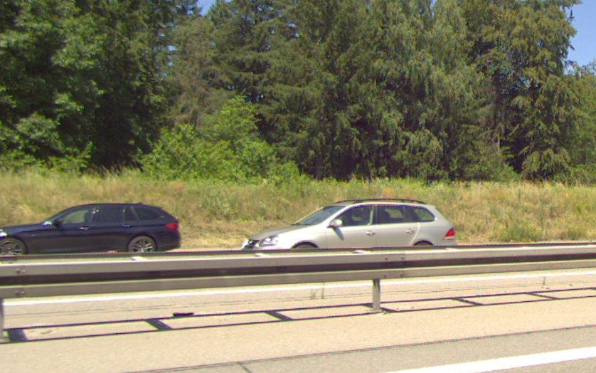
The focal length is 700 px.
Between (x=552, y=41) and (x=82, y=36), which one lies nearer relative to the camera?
(x=82, y=36)

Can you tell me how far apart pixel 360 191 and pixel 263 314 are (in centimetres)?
2417

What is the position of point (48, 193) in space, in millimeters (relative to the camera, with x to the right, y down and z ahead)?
(-8877, 256, 27560)

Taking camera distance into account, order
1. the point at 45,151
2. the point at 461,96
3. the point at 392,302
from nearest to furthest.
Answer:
the point at 392,302 → the point at 45,151 → the point at 461,96

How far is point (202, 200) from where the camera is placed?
2909cm

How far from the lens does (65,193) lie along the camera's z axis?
27.8 m

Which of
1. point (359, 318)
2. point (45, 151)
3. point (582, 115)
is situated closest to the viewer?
point (359, 318)

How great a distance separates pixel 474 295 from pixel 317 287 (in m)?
2.28

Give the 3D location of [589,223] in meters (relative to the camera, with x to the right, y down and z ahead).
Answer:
(14.66, 1.84, 33.48)

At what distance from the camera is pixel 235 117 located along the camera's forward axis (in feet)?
188

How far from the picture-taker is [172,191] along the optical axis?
2924cm

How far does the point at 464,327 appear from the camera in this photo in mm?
7014

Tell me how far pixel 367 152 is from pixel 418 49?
7840 millimetres

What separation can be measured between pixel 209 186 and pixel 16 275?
23259mm

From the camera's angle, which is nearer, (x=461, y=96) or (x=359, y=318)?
(x=359, y=318)

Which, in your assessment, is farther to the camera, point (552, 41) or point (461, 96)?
point (552, 41)

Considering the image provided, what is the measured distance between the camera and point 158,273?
740 centimetres

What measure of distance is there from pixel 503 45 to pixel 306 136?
23.6 meters

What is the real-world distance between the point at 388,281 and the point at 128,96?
138 feet

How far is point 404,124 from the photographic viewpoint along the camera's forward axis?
165 feet

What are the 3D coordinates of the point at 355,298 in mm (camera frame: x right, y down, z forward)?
(761, 1392, 9053)

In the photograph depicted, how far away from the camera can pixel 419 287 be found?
10.0 metres

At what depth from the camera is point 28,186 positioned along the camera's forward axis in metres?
28.1
